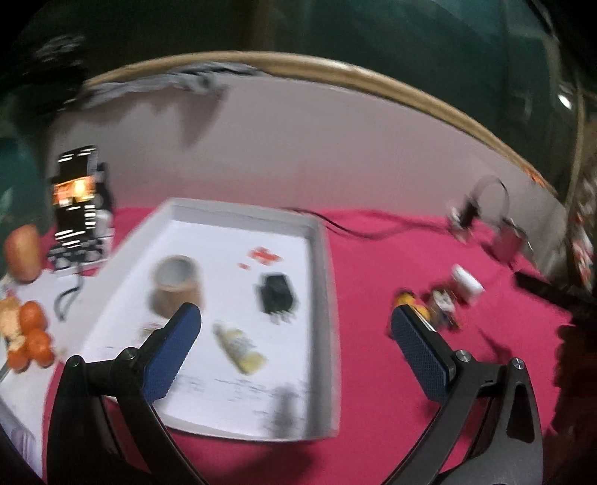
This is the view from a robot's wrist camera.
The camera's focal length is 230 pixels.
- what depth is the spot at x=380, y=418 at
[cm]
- I'd estimate 14.9cm.
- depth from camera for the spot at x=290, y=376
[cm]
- Estimated at 18.1cm.
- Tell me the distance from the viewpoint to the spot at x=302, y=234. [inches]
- Somewhere near 14.5in.
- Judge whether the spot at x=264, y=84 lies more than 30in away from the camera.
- nope
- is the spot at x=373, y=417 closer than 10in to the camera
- yep
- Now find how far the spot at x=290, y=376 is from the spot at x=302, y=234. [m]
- They're about 0.231m apart.
